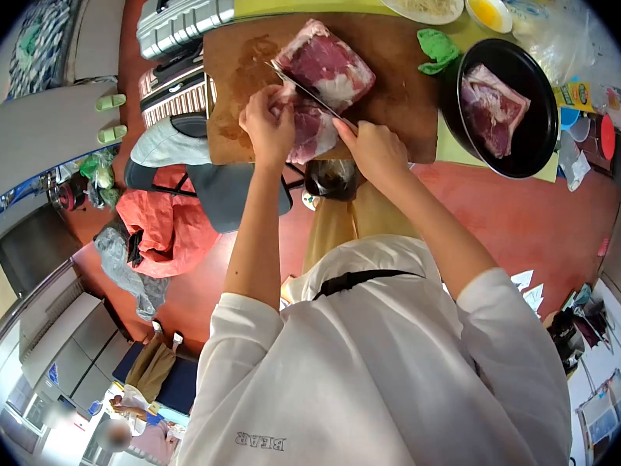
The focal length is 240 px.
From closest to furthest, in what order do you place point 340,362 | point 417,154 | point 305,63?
point 340,362 → point 305,63 → point 417,154

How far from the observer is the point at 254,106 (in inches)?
11.89

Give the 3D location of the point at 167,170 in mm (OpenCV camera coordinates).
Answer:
(-736, -327, 1047)

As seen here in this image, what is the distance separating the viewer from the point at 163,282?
1.522 meters

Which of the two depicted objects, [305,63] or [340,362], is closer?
[340,362]

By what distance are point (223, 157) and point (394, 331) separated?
0.429 m

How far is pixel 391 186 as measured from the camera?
0.287 meters

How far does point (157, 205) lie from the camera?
3.137 ft

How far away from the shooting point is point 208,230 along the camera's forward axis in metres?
1.137

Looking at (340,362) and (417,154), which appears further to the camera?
(417,154)

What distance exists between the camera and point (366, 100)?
37.4 centimetres

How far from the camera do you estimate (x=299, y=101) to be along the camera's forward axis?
349 mm

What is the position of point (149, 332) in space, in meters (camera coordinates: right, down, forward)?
(-2.150, 1.319, 2.458)

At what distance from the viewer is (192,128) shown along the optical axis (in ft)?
1.744

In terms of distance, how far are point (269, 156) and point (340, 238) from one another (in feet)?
1.434

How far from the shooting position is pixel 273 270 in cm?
32.0

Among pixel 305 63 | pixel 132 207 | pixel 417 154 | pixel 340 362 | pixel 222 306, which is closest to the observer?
pixel 340 362

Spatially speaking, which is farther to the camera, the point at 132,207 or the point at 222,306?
the point at 132,207

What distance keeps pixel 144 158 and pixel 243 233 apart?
531mm

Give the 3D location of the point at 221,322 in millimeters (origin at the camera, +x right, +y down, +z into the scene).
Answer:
(-108, 107, 261)

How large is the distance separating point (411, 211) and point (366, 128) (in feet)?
0.425

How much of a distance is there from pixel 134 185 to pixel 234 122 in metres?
0.491

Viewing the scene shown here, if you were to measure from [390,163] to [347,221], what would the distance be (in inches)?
21.90
